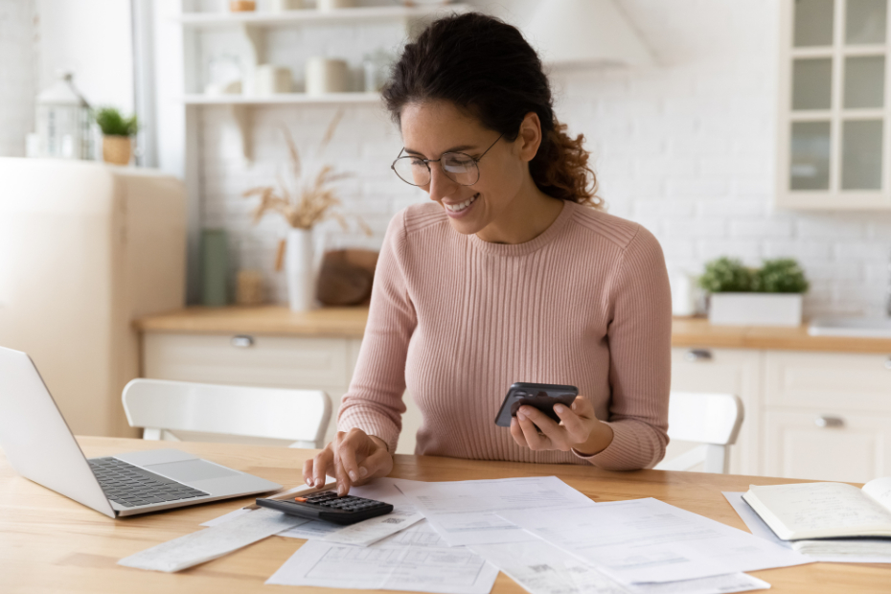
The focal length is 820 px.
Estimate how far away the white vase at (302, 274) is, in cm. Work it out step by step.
Opposite edges: (296, 228), (302, 311)
Real size: about 32.9 cm
Size in pixels = sqrt((302 - 296)^2 + (311 - 228)^2) = 83 px
Distance = focal length * real size / size in pixels = 820 * 32.9 / 83 = 325.0 cm
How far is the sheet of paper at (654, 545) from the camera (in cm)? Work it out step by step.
Opposite edges: (502, 514), (808, 561)
Real size: about 37.4 cm
Size in pixels = sqrt((808 - 502)^2 + (561 - 514)^2) = 310 px
Distance = focal length * real size / size in pixels = 820 * 37.4 / 310 = 98.9 cm
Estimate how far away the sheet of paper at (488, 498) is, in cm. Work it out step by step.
Opposite edges: (418, 511), (593, 503)
Real size: about 24.5 cm
Size in pixels = sqrt((593 - 418)^2 + (511 - 503)^2) = 175 px
Distance = focal length * real size / size in pixels = 820 * 24.5 / 175 = 114.8 cm
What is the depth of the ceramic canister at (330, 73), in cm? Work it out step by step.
Opposite edges: (304, 77), (350, 77)
Real size: about 17.9 cm
Size in pixels = 350 - 304 = 46 px
Distance = focal length * real size / size in pixels = 820 * 17.9 / 46 = 319.1 cm
